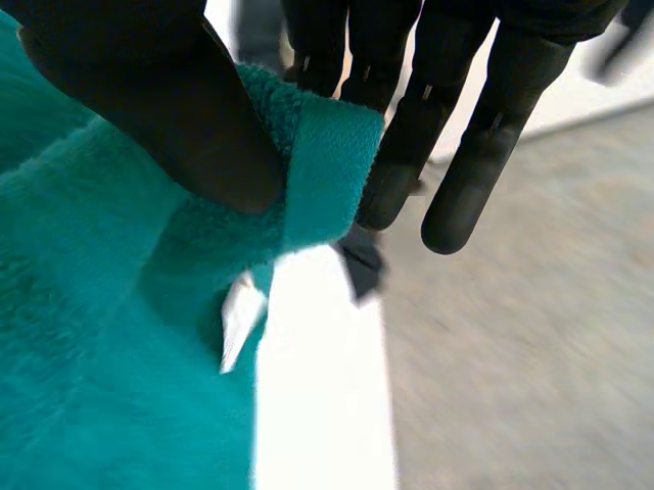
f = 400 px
1. Estimate the distance from the camera to point (646, 138). Answer in inches. Number only.
27.4
2. What's the camera depth reading for point (418, 326) in inches? Number only.
26.2
3. Give an estimate of the distance between point (518, 331) and point (366, 385). Answer in inches. Number only.
9.7
4. Depth reading at point (563, 335) in inches? Number only.
22.5
5. Not the pixel distance, the real one: how far is point (534, 282) from point (418, 326) in inches? Number only.
7.7
6. depth of point (518, 331)
Answer in inches. Number only.
23.6
